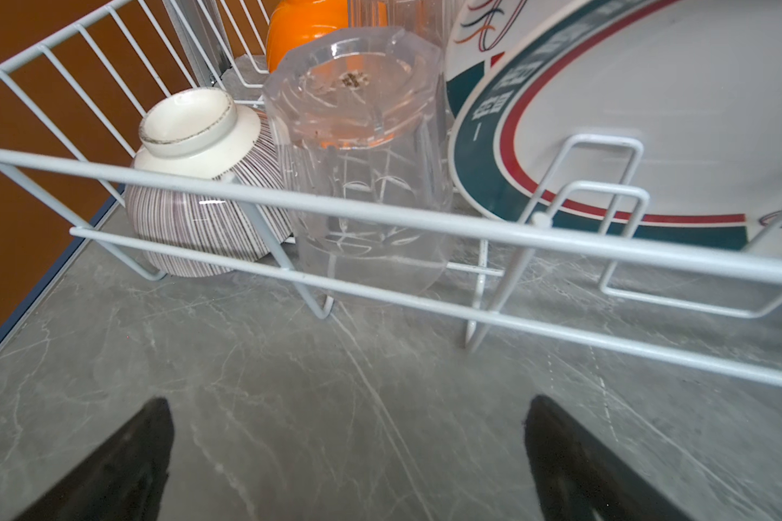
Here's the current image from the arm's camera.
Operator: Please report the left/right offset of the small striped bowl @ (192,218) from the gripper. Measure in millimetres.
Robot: 75 millimetres to the left
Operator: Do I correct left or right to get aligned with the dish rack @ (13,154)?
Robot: left
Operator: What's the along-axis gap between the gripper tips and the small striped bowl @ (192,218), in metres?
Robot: roughly 0.096 metres
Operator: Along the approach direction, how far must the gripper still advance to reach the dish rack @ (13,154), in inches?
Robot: roughly 2.3 inches
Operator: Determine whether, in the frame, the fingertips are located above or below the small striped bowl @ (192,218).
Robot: below
